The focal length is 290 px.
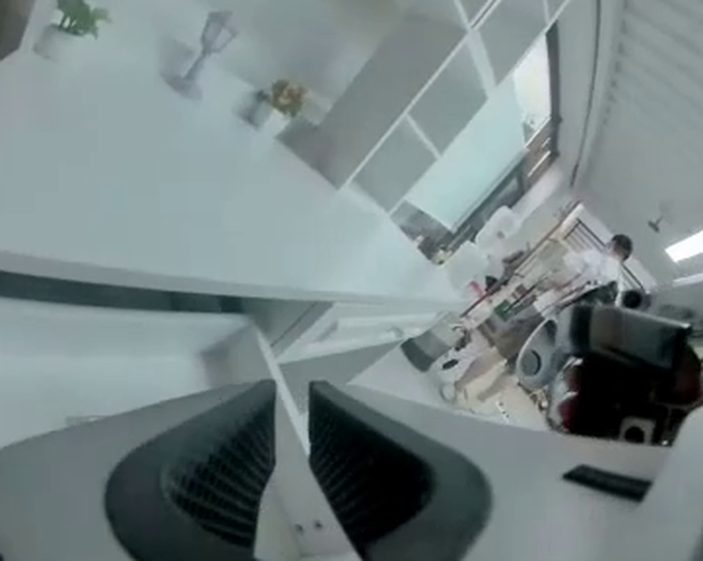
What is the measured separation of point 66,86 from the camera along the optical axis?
0.629 ft

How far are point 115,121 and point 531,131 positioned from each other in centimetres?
362.3

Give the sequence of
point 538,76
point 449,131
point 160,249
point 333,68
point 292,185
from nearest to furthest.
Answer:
1. point 160,249
2. point 292,185
3. point 333,68
4. point 449,131
5. point 538,76

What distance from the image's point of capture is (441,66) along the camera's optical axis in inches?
23.49

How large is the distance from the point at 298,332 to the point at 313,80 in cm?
75.4

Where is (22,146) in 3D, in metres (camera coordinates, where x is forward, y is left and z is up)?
(0.116, 0.237, 0.094)

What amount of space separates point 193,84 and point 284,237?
449 mm

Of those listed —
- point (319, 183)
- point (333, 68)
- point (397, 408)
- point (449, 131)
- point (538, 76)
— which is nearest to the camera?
point (397, 408)

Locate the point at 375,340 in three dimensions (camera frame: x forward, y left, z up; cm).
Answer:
(62.9, -5.3, -12.7)

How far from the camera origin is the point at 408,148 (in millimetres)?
908

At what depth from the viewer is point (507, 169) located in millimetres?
3074

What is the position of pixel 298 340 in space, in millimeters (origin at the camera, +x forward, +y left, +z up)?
(378, 68, -80)

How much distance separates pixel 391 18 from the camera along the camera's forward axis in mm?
699

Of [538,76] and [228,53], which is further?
[538,76]

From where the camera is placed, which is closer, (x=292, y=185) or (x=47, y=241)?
(x=47, y=241)

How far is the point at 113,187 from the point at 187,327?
0.601 ft

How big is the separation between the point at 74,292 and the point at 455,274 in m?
2.93

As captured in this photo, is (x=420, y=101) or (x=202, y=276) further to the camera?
(x=420, y=101)

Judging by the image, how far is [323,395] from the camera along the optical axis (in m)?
0.10

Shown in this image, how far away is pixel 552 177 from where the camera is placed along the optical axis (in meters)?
3.71

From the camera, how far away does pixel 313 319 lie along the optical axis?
359mm

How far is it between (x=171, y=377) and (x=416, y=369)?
1.95 meters

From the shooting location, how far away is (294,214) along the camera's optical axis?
1.329ft
